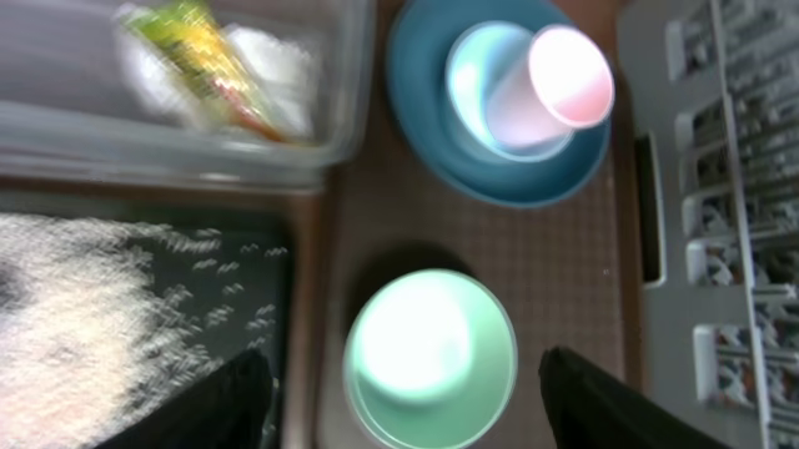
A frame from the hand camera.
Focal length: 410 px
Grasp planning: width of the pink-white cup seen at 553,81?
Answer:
9.3 centimetres
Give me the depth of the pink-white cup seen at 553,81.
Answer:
The camera is 31.5 centimetres from the pink-white cup seen at 553,81.
